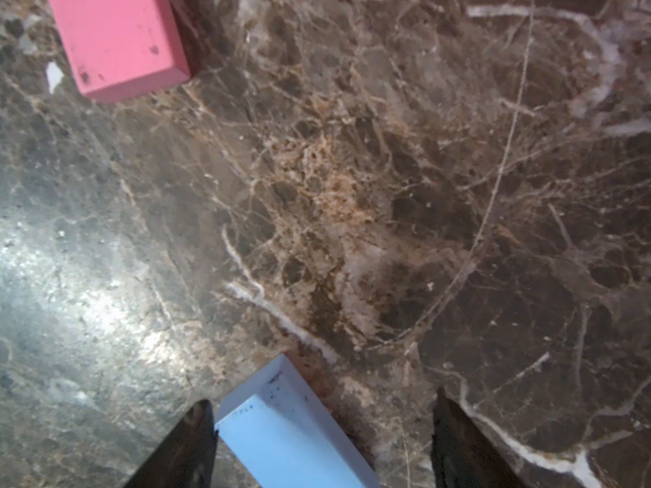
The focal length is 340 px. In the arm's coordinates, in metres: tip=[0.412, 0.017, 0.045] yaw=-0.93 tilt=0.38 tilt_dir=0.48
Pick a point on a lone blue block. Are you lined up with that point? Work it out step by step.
Lone blue block: pixel (298, 445)
Going straight down, the gripper lands at: (317, 360)
Gap right in the picture ≈ -0.007 m
Gap up in the picture ≈ -0.021 m
Picture right, in the arm's axes = (cos(yaw), sin(yaw)) = (cos(-0.93), sin(-0.93)) = (0.598, -0.802)
Picture up, in the arm's axes = (-sin(yaw), cos(yaw)) = (0.802, 0.598)
Move = gap right × picture right + gap up × picture up = -0.007 × (0.598, -0.802) + (-0.021) × (0.802, 0.598) = (-0.021, -0.007) m
New position = tip + move = (0.412, 0.017) + (-0.021, -0.007) = (0.391, 0.010) m
Distance to move = √((-0.021)² + (-0.007)²) = 0.022 m
Lined up (within 0.02 m)? 0.022 ≥ 0.02, so no
